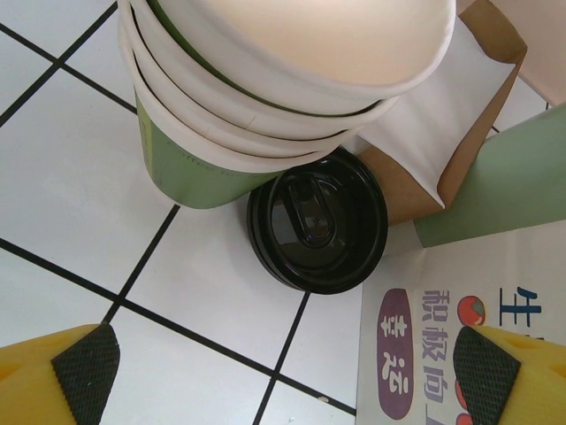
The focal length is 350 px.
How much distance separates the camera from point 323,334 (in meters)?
0.226

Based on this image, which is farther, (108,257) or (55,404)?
(108,257)

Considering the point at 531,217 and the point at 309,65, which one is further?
the point at 531,217

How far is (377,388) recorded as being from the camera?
20.9cm

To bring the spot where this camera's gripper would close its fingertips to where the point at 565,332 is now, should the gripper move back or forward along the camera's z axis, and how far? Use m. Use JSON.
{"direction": "forward", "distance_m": 0.032}

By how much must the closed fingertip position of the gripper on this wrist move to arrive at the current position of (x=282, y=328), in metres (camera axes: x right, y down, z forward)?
(-0.001, 0.037, 0.123)

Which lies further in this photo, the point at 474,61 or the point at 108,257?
the point at 474,61

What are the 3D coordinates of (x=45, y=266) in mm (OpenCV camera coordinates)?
(-119, 26, 175)

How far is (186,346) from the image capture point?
0.631ft

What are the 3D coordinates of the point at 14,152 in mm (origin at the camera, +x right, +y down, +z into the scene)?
(-140, -32, 182)

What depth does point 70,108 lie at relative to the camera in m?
0.198

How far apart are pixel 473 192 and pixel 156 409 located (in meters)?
0.231

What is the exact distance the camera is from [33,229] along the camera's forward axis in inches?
6.96

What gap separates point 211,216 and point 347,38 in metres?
0.147

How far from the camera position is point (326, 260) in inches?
8.89

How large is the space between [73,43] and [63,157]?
7.3cm

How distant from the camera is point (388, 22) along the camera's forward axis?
9.7 centimetres

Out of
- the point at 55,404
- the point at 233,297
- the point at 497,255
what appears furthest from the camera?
the point at 233,297

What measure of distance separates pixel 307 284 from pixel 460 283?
0.258 ft

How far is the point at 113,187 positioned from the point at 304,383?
16.3 centimetres

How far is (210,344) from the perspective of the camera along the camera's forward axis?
0.649 ft

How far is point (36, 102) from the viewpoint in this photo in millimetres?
191

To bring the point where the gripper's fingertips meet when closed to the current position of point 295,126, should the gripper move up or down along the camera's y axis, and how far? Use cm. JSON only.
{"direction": "up", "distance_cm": 5.8}

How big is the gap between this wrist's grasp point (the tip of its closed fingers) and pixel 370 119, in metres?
0.065

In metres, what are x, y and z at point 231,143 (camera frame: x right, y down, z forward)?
(-0.015, -0.021, 0.105)

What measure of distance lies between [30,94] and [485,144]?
0.288m

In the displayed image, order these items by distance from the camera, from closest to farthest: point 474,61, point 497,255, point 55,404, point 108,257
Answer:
point 55,404 < point 497,255 < point 108,257 < point 474,61
